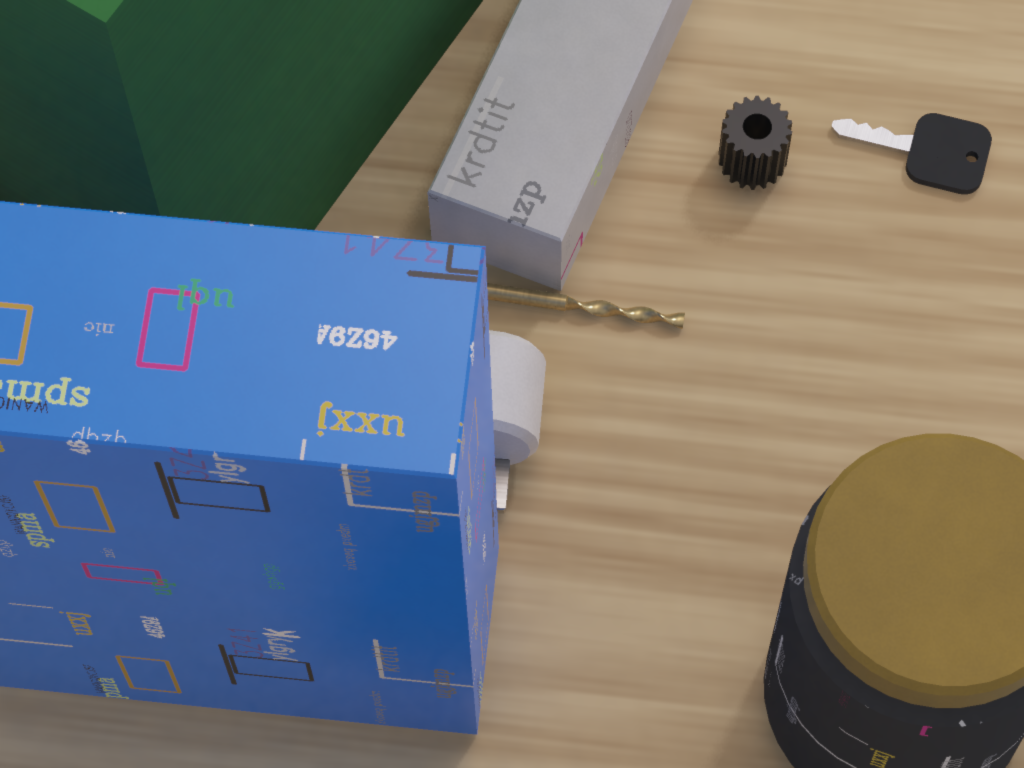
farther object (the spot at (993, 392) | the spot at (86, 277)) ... the spot at (993, 392)
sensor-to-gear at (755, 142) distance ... 893mm
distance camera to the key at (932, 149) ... 913mm
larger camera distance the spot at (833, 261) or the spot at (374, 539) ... the spot at (833, 261)
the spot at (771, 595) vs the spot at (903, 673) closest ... the spot at (903, 673)
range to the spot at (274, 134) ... 829mm
